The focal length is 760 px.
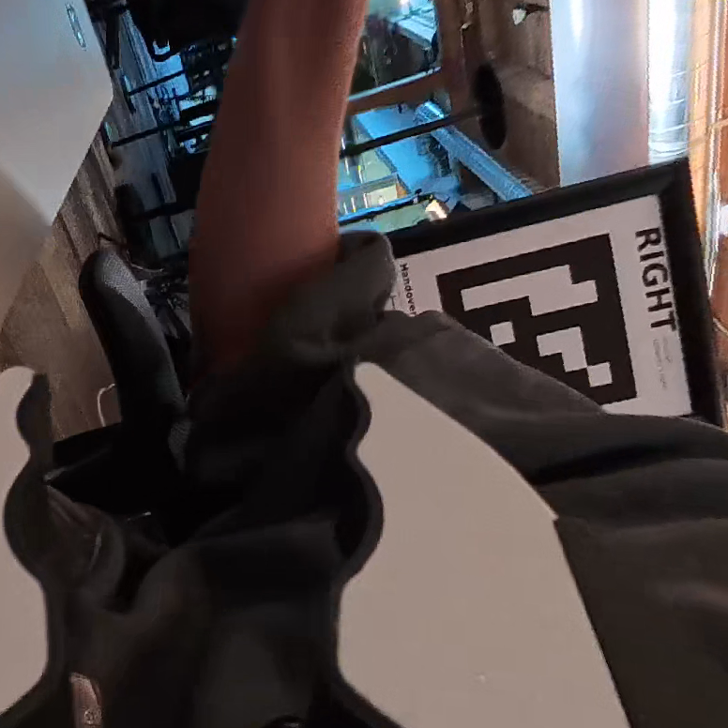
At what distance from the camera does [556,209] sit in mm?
734

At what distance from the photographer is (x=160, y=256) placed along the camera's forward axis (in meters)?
4.061

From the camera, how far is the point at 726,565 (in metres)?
0.348

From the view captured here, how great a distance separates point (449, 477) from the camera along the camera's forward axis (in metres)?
0.102

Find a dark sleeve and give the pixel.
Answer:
(617,503)

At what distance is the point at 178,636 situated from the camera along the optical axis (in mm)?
313

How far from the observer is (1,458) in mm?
92
